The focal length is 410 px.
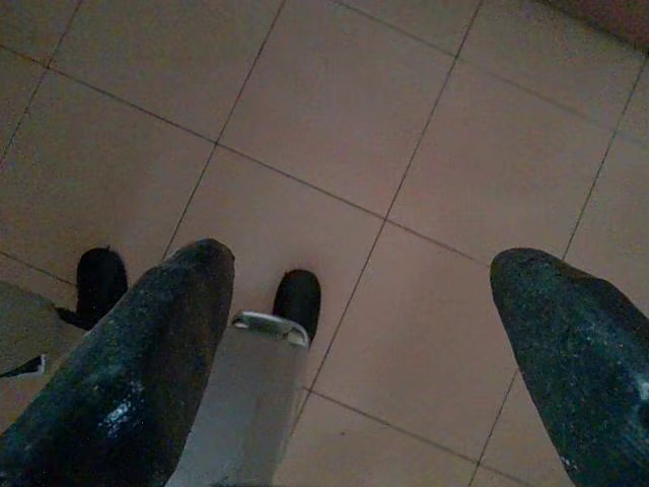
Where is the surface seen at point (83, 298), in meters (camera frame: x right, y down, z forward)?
(-0.375, 0.097, 0.623)

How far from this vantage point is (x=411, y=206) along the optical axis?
2.177 feet

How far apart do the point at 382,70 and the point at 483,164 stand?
22.9cm

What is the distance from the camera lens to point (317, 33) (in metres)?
0.665

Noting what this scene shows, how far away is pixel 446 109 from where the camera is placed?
0.669m

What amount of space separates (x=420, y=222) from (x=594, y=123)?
35.1 cm

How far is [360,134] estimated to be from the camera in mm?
662

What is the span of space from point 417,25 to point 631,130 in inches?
16.18

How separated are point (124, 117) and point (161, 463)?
27.30 inches

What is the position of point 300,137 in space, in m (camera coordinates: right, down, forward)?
(-0.038, -0.162, 0.658)

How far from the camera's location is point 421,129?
66.7 cm

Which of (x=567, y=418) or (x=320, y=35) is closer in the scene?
(x=567, y=418)

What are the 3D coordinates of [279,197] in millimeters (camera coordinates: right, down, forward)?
(-72, -64, 655)

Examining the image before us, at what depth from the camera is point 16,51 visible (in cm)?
64.4

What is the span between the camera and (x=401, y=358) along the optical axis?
0.653 metres

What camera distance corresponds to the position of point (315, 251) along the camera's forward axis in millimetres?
658

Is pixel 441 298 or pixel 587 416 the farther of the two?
pixel 441 298

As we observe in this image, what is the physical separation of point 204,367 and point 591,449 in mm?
69

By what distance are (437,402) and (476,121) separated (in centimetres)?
46.9

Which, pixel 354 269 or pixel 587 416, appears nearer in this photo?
pixel 587 416

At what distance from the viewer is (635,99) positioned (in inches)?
27.12
